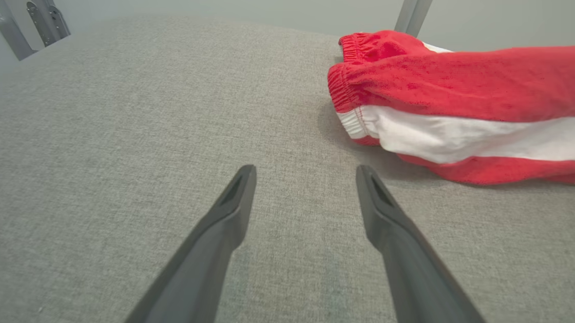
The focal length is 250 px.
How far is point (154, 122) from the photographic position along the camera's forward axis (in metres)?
0.200

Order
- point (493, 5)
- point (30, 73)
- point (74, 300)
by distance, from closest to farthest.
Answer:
point (74, 300), point (30, 73), point (493, 5)

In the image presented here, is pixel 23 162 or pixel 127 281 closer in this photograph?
pixel 127 281

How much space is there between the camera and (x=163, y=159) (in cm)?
17.7

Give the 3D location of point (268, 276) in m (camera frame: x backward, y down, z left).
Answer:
(-0.134, 0.062, 0.010)

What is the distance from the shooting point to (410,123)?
0.510 ft

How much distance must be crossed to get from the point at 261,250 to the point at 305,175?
5.9 centimetres

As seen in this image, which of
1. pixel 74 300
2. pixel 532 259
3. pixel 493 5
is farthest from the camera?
pixel 493 5

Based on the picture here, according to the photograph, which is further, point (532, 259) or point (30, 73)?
point (30, 73)

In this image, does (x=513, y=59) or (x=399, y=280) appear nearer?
(x=399, y=280)

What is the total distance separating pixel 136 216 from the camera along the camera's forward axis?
0.492ft

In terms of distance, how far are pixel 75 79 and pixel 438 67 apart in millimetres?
309

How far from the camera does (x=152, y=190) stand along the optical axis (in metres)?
0.161

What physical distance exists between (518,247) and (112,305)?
0.779 feet

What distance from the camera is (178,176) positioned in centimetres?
16.9

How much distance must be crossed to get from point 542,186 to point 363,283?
17.4cm

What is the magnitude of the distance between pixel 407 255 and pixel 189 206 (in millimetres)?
129

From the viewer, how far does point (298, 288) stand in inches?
5.18

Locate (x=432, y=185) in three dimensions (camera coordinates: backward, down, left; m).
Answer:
(-0.175, 0.018, -0.105)

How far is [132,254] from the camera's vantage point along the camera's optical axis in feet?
0.451

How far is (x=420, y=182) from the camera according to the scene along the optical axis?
177 mm

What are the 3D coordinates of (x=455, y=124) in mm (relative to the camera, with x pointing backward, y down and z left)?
(-147, -23, -103)

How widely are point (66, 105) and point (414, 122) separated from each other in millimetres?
273
